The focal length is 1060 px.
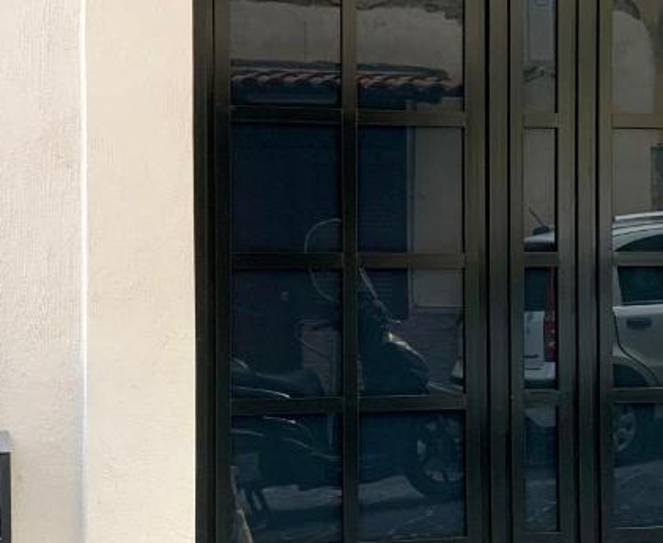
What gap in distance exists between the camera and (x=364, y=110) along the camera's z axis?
3040 millimetres

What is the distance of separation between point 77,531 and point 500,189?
1.51 metres

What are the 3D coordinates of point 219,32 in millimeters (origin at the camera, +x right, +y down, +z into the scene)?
(-309, -662, 2954)

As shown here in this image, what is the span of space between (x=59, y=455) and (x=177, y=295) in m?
0.49

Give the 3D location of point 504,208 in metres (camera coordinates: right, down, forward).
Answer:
(0.51, -0.18, 3.11)

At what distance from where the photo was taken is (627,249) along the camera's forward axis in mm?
3194

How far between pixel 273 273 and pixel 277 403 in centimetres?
37

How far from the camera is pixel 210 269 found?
294 centimetres

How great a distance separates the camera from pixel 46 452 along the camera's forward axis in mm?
2633

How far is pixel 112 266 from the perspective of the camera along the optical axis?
8.58 feet

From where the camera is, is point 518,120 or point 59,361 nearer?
point 59,361

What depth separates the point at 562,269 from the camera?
10.3ft

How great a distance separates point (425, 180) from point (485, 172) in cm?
18

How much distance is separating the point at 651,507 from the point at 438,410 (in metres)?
0.75

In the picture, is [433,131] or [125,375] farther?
[433,131]

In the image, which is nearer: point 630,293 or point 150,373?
point 150,373

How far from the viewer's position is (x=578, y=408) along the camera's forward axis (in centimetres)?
314

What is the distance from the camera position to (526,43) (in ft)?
10.3

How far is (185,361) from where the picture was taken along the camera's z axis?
2651mm

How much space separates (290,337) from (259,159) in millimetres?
510

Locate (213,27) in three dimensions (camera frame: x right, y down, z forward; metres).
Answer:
(-0.33, -0.67, 2.95)
